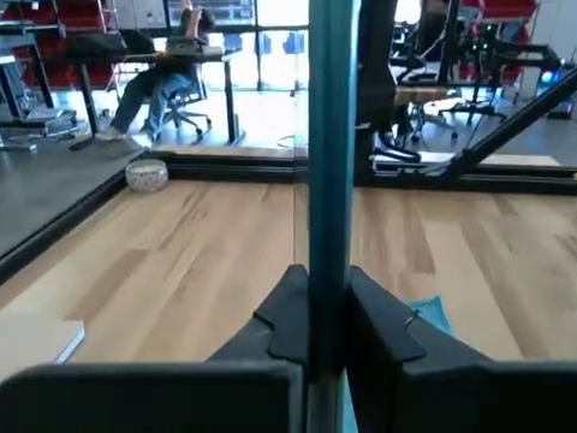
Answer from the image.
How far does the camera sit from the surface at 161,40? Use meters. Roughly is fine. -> 3.25 m.
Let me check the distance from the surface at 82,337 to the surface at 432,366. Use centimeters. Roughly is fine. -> 34 cm.
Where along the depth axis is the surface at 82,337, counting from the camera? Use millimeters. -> 328 mm.
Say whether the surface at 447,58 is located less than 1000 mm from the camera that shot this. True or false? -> False.
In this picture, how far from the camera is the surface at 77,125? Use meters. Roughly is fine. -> 3.66 m.
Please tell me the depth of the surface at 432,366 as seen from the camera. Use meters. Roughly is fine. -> 0.06 m.
